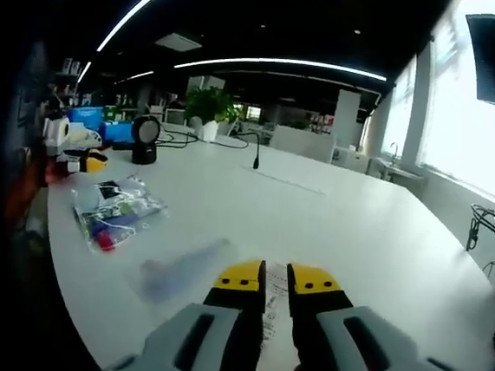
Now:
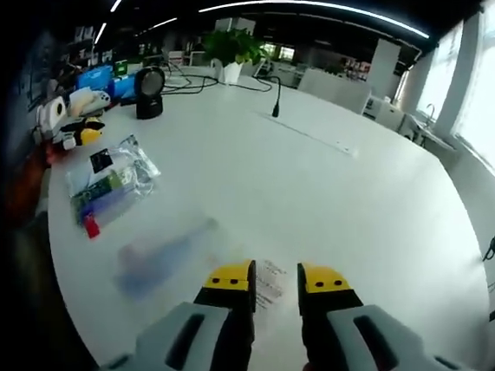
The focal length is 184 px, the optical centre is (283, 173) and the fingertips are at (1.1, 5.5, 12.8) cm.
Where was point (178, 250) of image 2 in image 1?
[197, 261]
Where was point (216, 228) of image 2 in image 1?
[228, 245]
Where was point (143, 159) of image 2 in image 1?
[151, 193]
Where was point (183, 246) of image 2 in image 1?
[201, 258]
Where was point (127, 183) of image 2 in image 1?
[138, 210]
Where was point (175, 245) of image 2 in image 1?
[194, 258]
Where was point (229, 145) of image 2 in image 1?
[223, 189]
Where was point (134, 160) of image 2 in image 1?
[143, 193]
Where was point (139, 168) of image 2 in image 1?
[148, 200]
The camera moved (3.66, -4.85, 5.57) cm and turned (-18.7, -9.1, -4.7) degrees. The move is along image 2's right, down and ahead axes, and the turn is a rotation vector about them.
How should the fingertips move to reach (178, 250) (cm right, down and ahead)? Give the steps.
In image 1: (197, 261)
Lens distortion: noticeable, but triangulation still works here
Without the rotation = (197, 261) rotated by (18.7, 9.1, 4.7) degrees = (232, 187)
Disparity in y = 187 - 250 = -63 px
Pixels from centre = 187 - 173 = 14 px
Depth = (focal length * move down - pixels from centre * move ahead) / disparity = (184 * (-4.85) - 14 * 5.57) / (-63) = (-892.4 - 77.98) / (-63) = -970.38 / (-63) = 15.4 cm
Right of the camera ~ -10.8 cm
Down from the camera ~ 7.8 cm
Offset = (right, down, depth) - fingertips = (-10.8, 7.8, 15.4) - (1.1, 5.5, 12.8) = (-11.9, 2.3, 2.6) cm
Between the fingers? no
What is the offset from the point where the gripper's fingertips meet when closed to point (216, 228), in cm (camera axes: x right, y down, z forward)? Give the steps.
In image 1: (228, 245)
Lens distortion: small
Without the rotation = (228, 245) rotated by (18.7, 9.1, 4.7) degrees = (258, 177)
Disparity in y = 177 - 228 = -51 px
Pixels from centre = 177 - 173 = 4 px
Depth = (focal length * move down - pixels from centre * move ahead) / disparity = (184 * (-4.85) - 4 * 5.57) / (-51) = (-892.4 - 22.28) / (-51) = -914.68 / (-51) = 17.9 cm
Right of the camera ~ -7.1 cm
Down from the camera ~ 5.8 cm
Offset = (right, down, depth) - fingertips = (-7.1, 5.8, 17.9) - (1.1, 5.5, 12.8) = (-8.2, 0.3, 5.1) cm
Between the fingers? no
